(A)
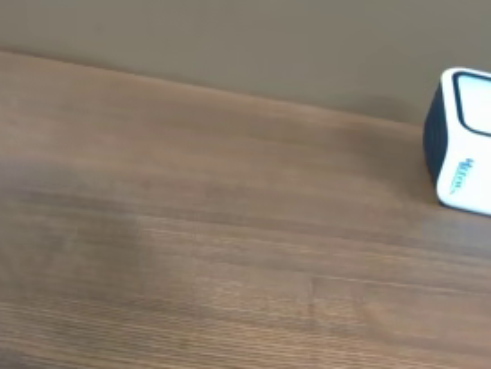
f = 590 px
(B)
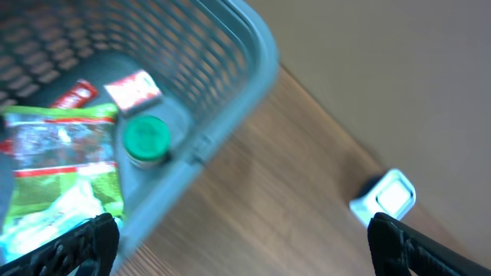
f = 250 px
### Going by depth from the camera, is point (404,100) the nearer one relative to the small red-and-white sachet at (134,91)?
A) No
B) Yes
A)

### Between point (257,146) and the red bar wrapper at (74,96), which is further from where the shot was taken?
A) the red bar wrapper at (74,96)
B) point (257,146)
B)

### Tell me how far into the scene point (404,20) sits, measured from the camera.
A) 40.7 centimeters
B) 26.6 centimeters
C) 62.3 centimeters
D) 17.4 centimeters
A)

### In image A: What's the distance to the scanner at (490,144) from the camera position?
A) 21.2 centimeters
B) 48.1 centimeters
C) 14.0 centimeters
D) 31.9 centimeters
B)

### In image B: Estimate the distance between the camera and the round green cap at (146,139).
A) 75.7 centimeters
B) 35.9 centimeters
B)

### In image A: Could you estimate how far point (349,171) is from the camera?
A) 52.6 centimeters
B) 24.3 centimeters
A)

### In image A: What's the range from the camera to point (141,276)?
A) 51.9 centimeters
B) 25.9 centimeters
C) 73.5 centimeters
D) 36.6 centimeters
D)

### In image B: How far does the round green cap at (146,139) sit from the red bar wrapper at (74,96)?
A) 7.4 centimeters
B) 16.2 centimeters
B)

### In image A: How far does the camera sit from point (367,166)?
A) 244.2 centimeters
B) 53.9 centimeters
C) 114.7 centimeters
B)

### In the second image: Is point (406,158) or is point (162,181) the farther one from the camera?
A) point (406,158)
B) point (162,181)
A)

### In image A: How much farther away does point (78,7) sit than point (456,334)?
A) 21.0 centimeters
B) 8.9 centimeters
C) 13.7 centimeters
A)

